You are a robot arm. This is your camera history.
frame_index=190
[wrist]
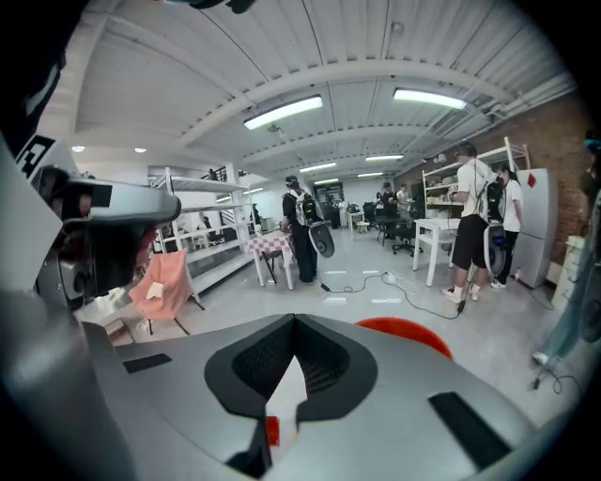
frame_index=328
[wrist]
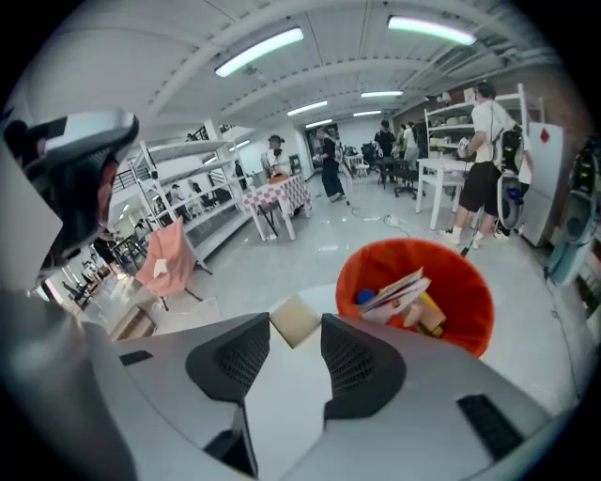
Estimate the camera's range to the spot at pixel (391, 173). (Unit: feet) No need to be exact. 8 feet.
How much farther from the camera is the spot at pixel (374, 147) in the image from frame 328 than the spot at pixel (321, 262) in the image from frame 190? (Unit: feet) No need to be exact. 5 feet.
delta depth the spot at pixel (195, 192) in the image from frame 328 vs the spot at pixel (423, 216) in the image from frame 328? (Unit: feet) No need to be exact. 6 feet.
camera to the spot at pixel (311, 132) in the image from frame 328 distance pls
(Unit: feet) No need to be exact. 17 feet.
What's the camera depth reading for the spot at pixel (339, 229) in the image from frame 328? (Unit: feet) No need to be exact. 6 feet.
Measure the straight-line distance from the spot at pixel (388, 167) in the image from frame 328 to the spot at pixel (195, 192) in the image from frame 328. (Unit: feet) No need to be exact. 17 feet.
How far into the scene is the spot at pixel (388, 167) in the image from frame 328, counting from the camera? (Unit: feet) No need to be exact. 9 feet.
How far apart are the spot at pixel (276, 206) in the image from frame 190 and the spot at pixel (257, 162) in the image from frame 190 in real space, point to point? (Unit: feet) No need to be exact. 6 feet.
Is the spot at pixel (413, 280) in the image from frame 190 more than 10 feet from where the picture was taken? No.
